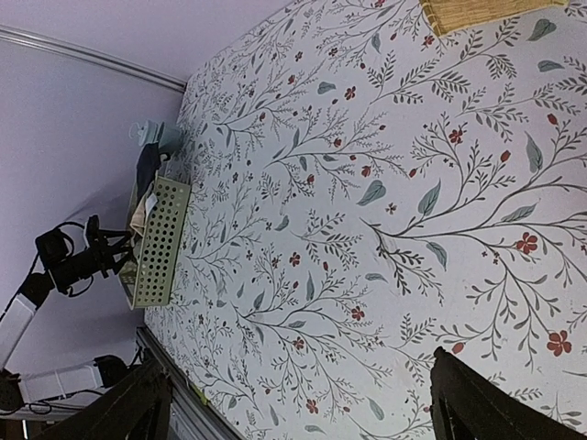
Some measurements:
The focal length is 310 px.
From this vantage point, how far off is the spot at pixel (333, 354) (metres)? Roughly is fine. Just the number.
0.29
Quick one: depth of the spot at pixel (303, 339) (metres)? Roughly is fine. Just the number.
0.33
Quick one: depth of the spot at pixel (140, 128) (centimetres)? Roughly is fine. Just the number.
66
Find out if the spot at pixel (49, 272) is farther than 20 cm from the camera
Yep
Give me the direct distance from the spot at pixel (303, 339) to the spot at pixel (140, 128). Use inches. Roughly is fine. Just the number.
24
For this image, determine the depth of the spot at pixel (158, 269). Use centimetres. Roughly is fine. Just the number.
60
